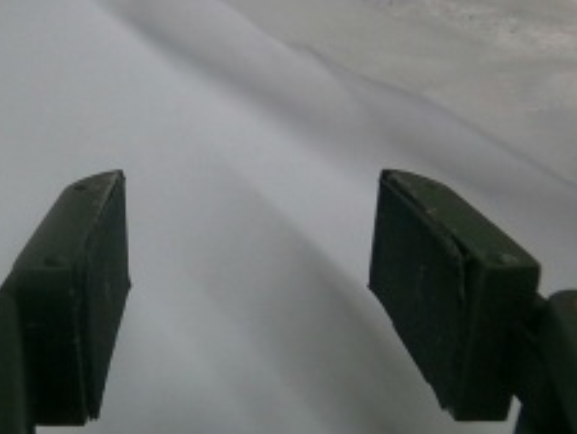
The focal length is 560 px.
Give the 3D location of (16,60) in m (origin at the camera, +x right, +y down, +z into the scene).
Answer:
(-0.088, -0.051, 0.169)

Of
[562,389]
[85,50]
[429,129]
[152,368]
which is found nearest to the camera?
[562,389]

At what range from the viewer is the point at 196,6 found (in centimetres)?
17.2

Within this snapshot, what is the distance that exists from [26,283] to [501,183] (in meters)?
0.112

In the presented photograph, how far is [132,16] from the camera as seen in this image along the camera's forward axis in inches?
6.79

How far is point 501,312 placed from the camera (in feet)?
0.239

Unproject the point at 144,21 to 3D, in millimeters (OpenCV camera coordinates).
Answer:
(-46, -62, 171)

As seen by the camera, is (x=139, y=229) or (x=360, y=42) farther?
(x=360, y=42)

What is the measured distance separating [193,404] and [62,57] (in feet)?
0.374

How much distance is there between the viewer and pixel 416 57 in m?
0.158

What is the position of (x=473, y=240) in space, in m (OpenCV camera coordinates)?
(0.023, 0.003, 0.075)

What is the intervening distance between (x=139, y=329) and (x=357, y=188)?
0.063 metres

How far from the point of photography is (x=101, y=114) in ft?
0.515

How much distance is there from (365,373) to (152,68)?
10.4cm

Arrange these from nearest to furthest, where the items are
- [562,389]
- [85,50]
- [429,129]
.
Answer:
1. [562,389]
2. [429,129]
3. [85,50]

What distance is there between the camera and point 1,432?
0.159 feet

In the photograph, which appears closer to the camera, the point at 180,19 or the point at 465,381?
the point at 465,381

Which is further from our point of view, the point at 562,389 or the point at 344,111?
the point at 344,111

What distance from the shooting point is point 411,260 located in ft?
0.282

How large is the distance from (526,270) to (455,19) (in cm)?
11.4

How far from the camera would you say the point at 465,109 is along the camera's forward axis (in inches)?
5.88

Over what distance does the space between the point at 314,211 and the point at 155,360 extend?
5.2cm

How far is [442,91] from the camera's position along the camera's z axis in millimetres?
152
